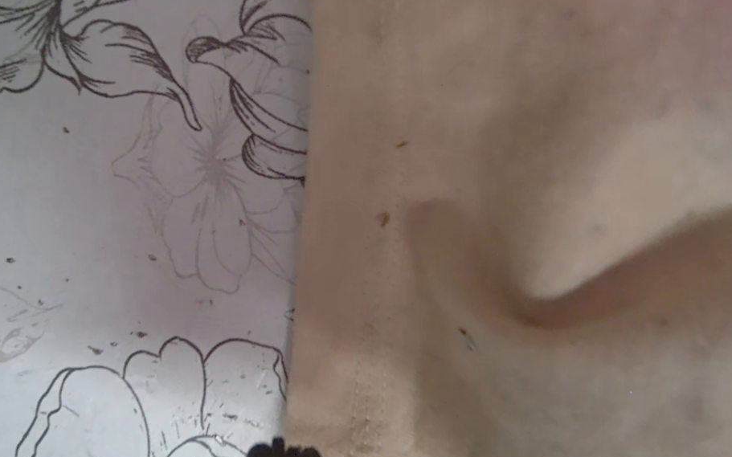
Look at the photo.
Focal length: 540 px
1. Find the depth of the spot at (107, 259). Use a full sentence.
Relative to the camera, the spot at (107, 259) sits at a depth of 5.1 in.
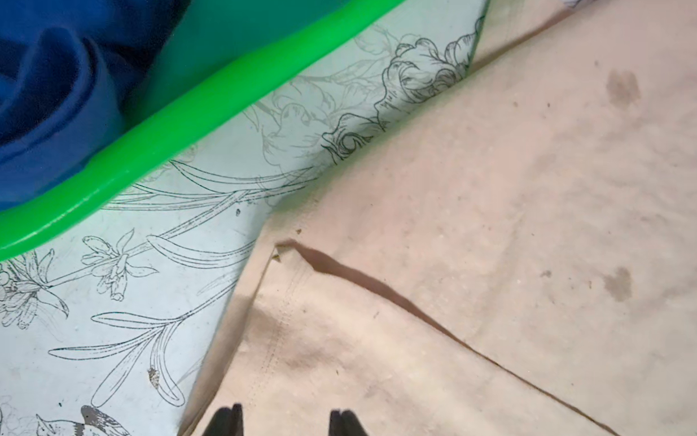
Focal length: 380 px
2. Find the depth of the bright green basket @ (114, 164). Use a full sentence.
Relative to the camera, the bright green basket @ (114, 164) sits at a depth of 4.7 in.
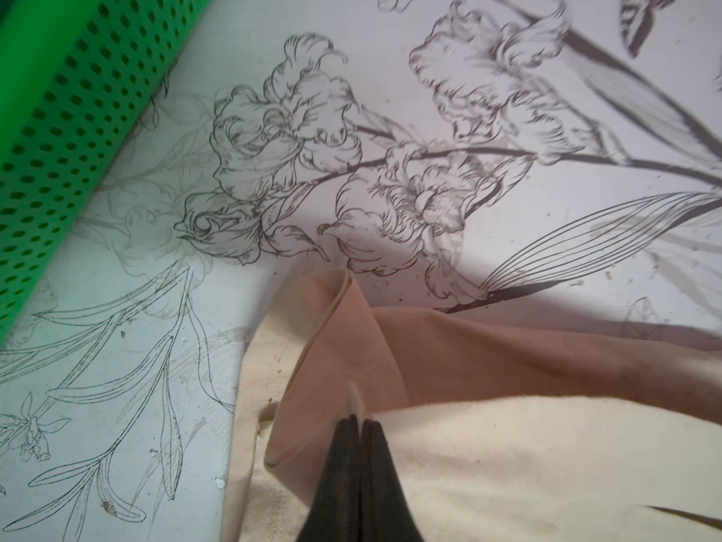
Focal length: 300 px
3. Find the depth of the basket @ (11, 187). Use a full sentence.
Relative to the camera, the basket @ (11, 187) sits at a depth of 4.7 in.
